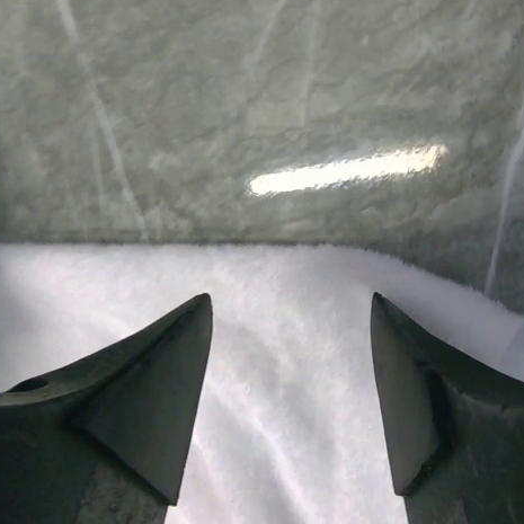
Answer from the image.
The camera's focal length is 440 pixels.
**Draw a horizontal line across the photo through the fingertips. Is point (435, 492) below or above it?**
below

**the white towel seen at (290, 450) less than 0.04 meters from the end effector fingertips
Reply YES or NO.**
NO

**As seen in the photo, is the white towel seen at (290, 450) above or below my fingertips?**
below

